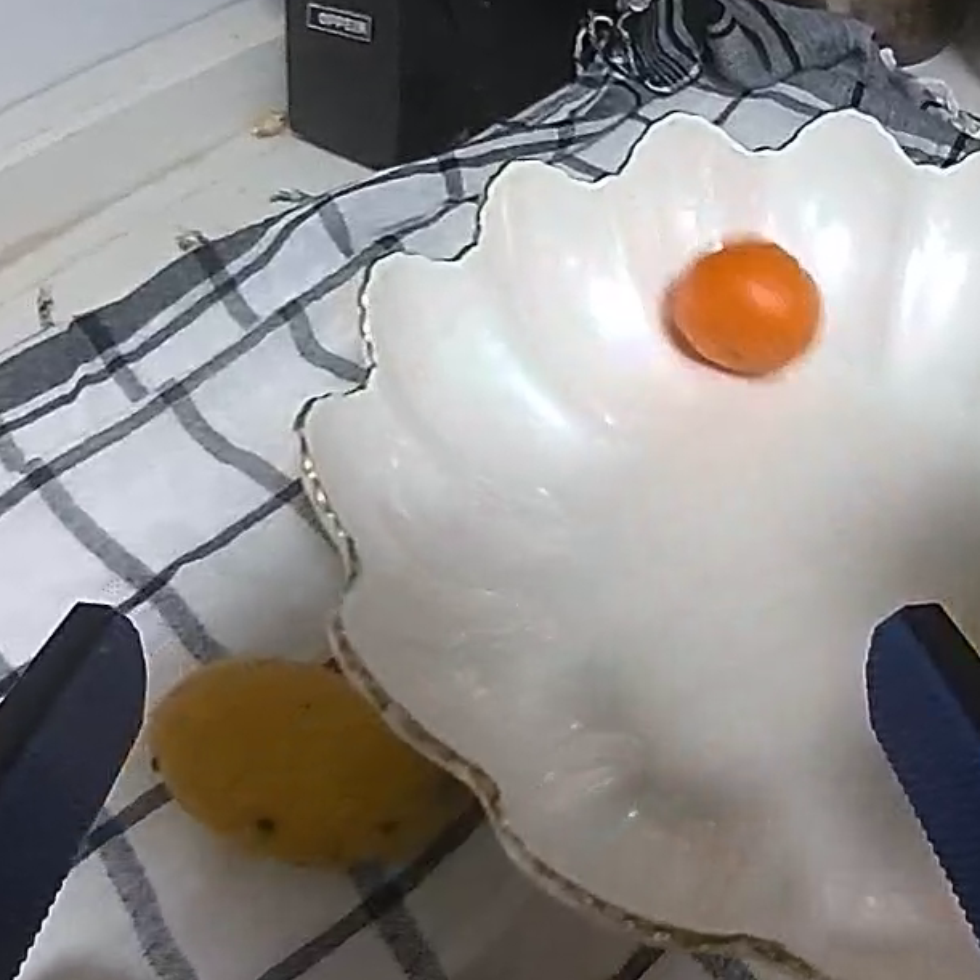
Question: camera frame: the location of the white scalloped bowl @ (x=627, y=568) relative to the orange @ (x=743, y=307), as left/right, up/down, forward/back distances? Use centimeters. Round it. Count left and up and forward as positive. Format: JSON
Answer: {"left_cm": 4, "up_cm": -7, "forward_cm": -4}

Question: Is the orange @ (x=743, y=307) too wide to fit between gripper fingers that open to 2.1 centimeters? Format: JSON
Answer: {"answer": true}

